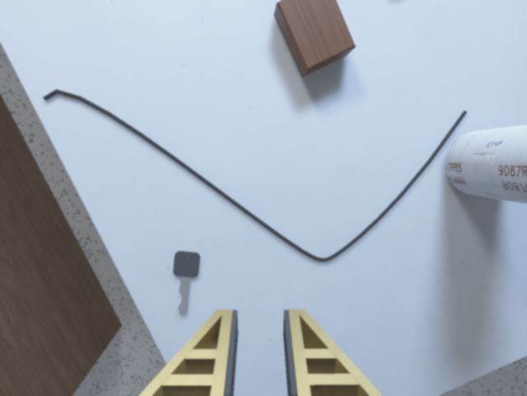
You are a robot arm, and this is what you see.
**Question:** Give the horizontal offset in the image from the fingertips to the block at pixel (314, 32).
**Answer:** Approximately 39 mm to the right.

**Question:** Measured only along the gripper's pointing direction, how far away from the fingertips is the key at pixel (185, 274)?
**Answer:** 173 mm.

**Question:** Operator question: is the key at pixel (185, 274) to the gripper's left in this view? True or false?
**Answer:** True

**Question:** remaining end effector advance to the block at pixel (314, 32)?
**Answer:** Close to 209 mm.

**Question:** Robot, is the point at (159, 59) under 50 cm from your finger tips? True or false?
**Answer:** True

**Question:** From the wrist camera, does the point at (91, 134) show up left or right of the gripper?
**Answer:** Left, judging by the image.

